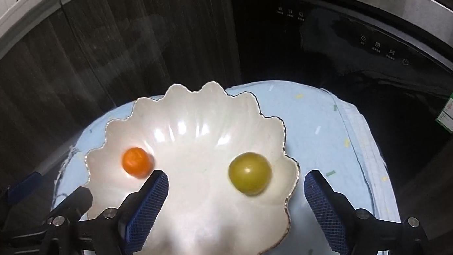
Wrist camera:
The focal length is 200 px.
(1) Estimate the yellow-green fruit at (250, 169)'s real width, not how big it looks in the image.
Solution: 4.7 cm
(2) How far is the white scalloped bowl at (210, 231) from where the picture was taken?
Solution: 21.2 cm
